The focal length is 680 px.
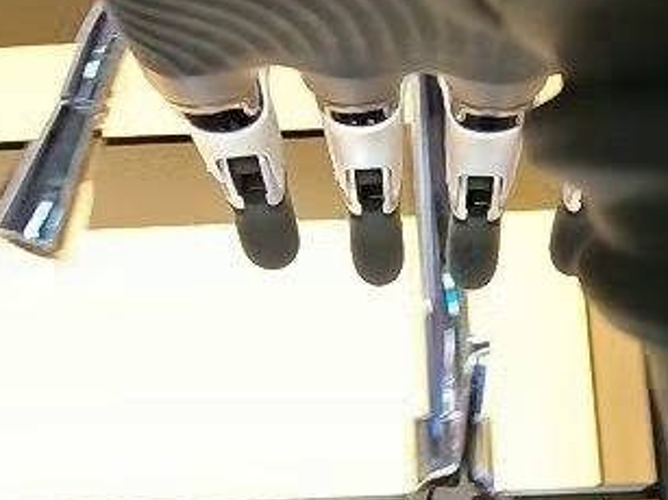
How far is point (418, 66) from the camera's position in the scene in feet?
0.293

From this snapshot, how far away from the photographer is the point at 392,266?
0.165 metres

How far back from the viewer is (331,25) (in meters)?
0.084

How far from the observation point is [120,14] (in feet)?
0.303

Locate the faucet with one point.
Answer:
(447, 483)

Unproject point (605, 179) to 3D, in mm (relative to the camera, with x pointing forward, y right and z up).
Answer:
(60, 24, 6)

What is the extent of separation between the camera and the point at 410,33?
83mm

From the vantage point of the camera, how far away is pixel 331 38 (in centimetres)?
8.6

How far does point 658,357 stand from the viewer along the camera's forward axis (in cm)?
6.4

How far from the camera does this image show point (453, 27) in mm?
80

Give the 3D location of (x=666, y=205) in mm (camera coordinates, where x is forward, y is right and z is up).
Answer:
(58, 29, 4)
